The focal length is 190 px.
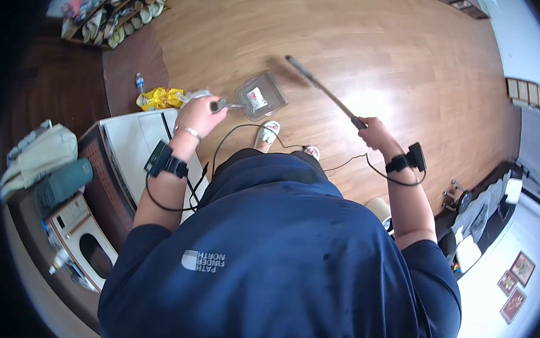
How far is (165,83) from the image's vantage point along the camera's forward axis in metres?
1.169

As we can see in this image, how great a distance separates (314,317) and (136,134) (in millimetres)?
896

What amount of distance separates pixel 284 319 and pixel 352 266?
9.2 cm

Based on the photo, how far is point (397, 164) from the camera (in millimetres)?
363

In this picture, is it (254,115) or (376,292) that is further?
(254,115)

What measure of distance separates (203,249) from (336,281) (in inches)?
5.47

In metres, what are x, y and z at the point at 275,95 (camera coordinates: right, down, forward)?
(0.033, -0.500, 1.219)

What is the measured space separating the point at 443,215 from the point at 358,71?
2.183 m

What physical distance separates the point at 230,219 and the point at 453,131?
98.84 inches

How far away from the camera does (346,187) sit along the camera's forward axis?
1.560 meters

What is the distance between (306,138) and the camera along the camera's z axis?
1355mm

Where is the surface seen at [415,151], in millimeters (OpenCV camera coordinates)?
(341, -41, 349)

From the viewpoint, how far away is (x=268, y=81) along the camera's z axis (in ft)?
3.919

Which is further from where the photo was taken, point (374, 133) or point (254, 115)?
point (254, 115)

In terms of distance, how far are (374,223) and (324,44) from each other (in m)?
1.375

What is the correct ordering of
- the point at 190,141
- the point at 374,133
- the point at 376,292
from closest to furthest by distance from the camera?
the point at 376,292, the point at 190,141, the point at 374,133

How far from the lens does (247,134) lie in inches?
52.14

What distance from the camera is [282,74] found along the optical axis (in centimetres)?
119.3

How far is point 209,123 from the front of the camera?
1.309ft

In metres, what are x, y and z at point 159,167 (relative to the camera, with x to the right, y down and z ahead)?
(-0.211, -0.003, 0.315)

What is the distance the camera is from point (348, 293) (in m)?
0.150

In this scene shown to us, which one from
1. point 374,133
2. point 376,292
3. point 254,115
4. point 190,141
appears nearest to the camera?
point 376,292
